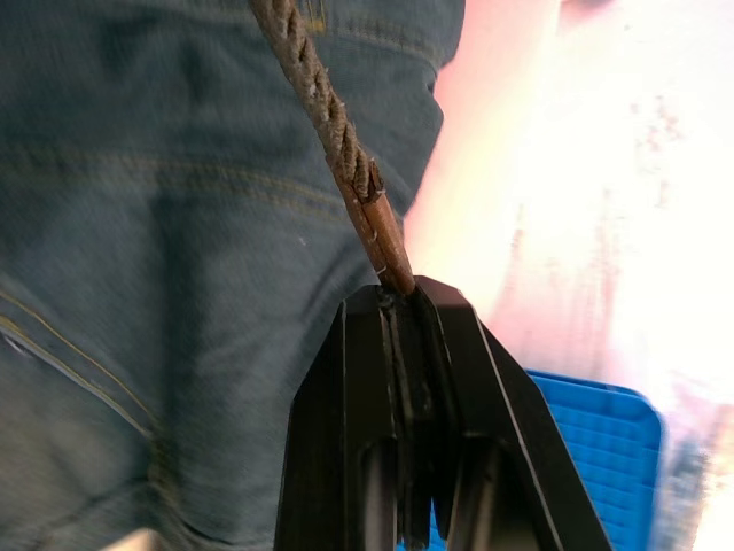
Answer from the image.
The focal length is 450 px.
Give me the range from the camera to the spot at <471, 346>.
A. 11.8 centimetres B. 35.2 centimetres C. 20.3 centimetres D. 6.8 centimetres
D
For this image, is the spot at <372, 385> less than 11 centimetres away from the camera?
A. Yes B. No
A
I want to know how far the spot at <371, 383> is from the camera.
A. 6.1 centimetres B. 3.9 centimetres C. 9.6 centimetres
A
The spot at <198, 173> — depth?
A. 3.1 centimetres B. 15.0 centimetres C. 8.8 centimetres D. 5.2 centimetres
B
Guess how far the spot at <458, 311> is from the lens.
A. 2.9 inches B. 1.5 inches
A
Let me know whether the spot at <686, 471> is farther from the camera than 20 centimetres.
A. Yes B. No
A
